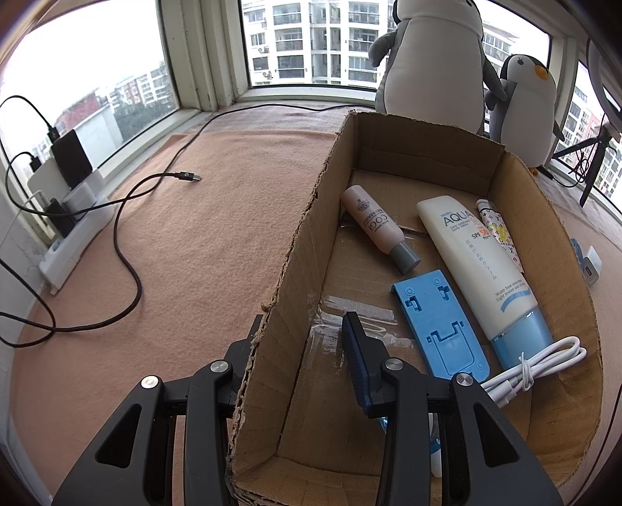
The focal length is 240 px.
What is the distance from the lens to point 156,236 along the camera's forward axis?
187 millimetres

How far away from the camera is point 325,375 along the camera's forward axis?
0.112m

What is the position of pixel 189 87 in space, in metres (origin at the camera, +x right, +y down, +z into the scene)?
(-0.240, -0.349, 0.352)

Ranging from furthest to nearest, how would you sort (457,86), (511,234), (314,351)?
(457,86)
(511,234)
(314,351)

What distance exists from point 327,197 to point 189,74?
458 mm

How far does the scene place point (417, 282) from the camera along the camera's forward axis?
0.134 meters

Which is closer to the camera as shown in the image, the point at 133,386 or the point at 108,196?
the point at 133,386

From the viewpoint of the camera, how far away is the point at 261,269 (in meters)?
0.160

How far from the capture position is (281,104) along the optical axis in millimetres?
391

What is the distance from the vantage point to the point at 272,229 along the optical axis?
182 mm

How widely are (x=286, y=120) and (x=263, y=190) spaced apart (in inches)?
7.97

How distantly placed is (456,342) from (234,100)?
0.557 metres

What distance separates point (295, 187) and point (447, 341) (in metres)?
0.175

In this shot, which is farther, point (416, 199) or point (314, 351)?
point (416, 199)

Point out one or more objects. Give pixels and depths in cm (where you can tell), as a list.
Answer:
- patterned lighter (499, 233): 14.8 cm
- cardboard wall (295, 295): 9.5 cm
- black cord (116, 234)
- coiled white cable (540, 362)
- pink bottle (379, 228): 14.9 cm
- blue stand (439, 323): 11.7 cm

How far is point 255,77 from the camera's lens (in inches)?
16.02

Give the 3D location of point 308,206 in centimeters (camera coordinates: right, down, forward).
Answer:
(0.1, -2.3, 10.5)

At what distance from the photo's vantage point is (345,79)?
0.374 metres
